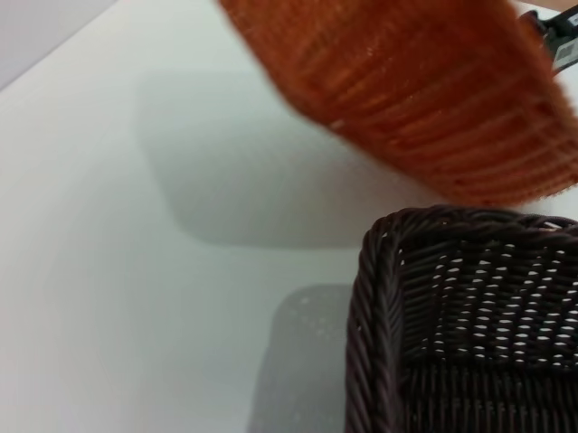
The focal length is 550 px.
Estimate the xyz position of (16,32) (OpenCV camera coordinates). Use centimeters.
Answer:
(-21.8, -14.8, 44.4)

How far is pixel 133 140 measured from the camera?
0.425m

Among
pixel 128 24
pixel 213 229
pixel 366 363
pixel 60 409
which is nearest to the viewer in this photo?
pixel 366 363

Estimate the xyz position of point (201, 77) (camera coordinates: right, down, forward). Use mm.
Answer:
(-78, -125, 494)

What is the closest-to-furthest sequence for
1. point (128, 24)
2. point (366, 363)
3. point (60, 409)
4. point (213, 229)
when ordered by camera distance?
point (366, 363)
point (60, 409)
point (213, 229)
point (128, 24)

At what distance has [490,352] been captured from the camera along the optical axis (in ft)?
1.038

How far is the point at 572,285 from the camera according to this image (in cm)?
28.3

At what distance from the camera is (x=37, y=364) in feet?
0.958

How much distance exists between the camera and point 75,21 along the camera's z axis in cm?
51.5

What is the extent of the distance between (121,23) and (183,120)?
16.2 centimetres

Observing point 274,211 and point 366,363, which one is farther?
point 274,211

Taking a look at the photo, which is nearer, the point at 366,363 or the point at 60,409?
the point at 366,363

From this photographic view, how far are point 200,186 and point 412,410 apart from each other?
0.208 meters

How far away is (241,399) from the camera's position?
293 millimetres

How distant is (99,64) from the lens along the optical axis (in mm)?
488

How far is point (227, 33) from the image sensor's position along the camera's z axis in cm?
55.1

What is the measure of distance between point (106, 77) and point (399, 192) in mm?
267

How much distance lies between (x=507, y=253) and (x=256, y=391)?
0.148 meters

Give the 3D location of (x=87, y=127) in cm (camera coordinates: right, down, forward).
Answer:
(-15.6, -6.9, 42.8)

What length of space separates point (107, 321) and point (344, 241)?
0.528 feet

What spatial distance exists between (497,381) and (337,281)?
107 millimetres

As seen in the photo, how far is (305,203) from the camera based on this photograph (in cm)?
39.9

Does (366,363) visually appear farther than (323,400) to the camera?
No
